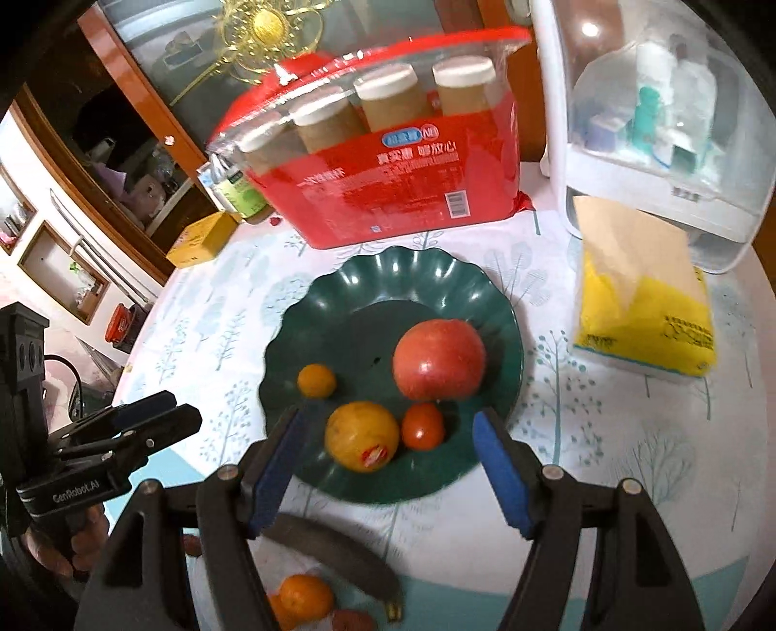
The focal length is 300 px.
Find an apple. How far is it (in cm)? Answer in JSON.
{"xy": [440, 356], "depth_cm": 18.4}
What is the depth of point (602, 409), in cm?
18.3
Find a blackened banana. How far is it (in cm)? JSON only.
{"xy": [340, 553], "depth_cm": 16.9}
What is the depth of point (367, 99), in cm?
19.4
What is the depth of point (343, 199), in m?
0.288
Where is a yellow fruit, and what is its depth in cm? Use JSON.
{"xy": [362, 432], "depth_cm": 18.6}
